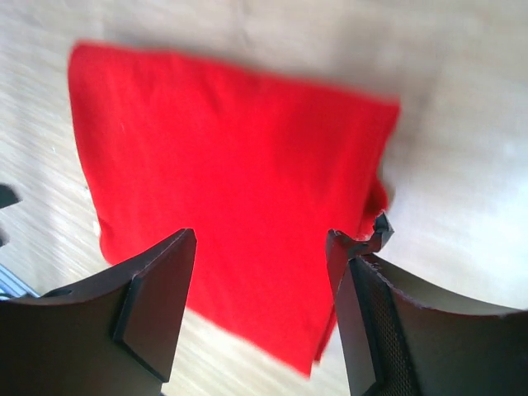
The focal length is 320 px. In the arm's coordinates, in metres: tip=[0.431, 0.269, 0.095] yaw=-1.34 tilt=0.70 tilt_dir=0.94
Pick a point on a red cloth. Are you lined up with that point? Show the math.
Red cloth: pixel (259, 161)
Spot straight below the gripper: (302, 201)
Gap right in the image: about -0.028 m
Gap up in the image: about 0.022 m
Image right, in the arm's axes = (cos(yaw), sin(yaw)) = (cos(-1.34), sin(-1.34)) = (0.229, -0.973)
Image up, in the arm's axes = (-sin(yaw), cos(yaw)) = (0.973, 0.229)
Move = gap right * image right + gap up * image up = -0.028 * (0.229, -0.973) + 0.022 * (0.973, 0.229) = (0.015, 0.032) m
Goal = tip + move = (0.431, 0.269) + (0.015, 0.032) = (0.446, 0.301) m
Distance to move = sqrt(0.015^2 + 0.032^2) = 0.035 m
Lined up (within 0.02 m)? 0.035 >= 0.02, so no
